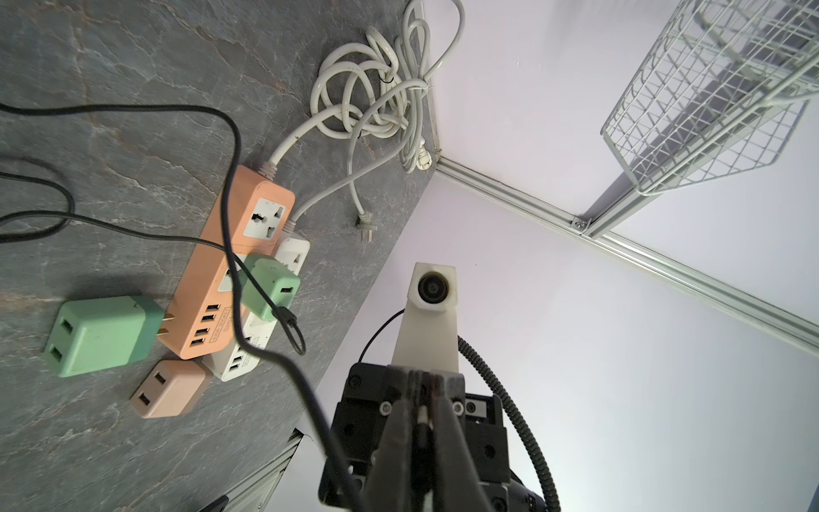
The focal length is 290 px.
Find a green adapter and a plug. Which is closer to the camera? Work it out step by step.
Green adapter: pixel (103, 331), depth ~ 18.3 cm
Plug: pixel (169, 393), depth ~ 25.2 cm
Comparison: 18.3 < 25.2
Closer to the camera: green adapter
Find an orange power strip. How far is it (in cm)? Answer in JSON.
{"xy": [200, 327], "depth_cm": 24.4}
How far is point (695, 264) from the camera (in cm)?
60.4
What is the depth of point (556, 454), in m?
0.621
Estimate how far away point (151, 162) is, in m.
0.189
